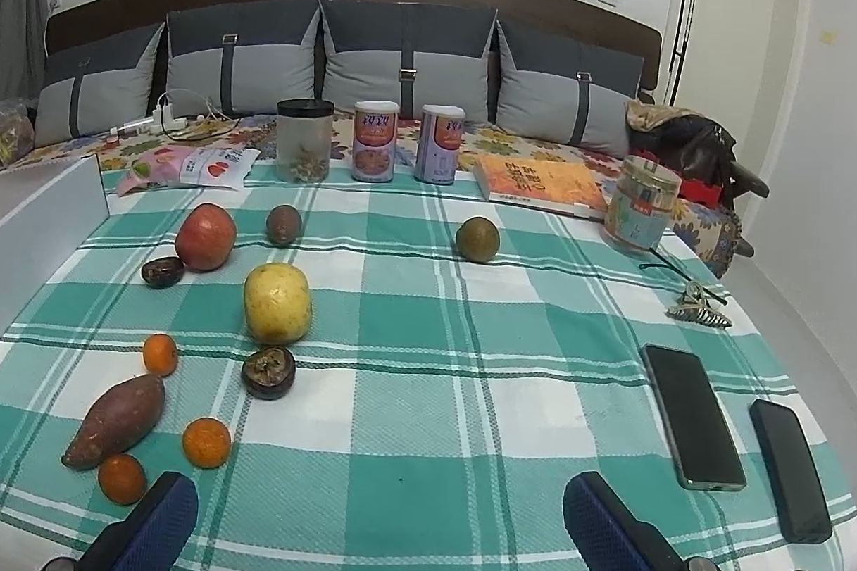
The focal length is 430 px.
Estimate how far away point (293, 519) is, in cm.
23.6
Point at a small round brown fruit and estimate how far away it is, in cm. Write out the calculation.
Location: (478, 239)
Endpoints: (462, 224), (494, 255)
Size in pixels = sqrt((494 - 462)^2 + (255 - 224)^2) = 45 px
True size: about 4.7 cm
Depth = focal length * true size / size in pixels = 430 * 4.7 / 45 = 44.9 cm
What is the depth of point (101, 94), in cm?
110.9
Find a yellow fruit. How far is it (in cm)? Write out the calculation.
Location: (274, 296)
Endpoints: (244, 306), (310, 301)
Size in pixels = sqrt((310 - 244)^2 + (306 - 301)^2) = 66 px
True size: about 4.9 cm
Depth = focal length * true size / size in pixels = 430 * 4.9 / 66 = 31.9 cm
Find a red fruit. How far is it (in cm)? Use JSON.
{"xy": [204, 241], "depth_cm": 38.4}
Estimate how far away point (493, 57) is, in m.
1.20
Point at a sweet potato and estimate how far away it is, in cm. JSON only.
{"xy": [130, 407], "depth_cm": 24.9}
